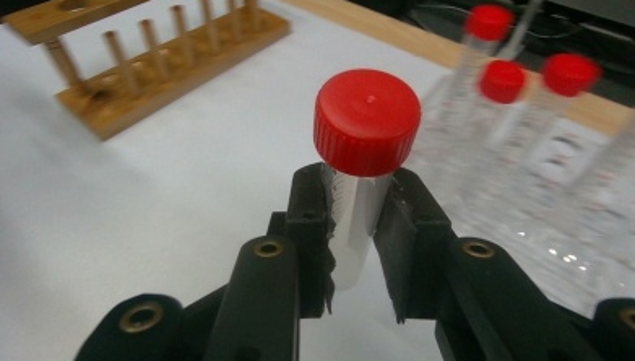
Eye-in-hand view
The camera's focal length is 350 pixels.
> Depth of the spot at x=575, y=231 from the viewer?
About 17.5cm.
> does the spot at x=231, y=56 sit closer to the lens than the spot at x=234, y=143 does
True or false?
False.
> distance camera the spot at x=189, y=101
About 33.1cm.
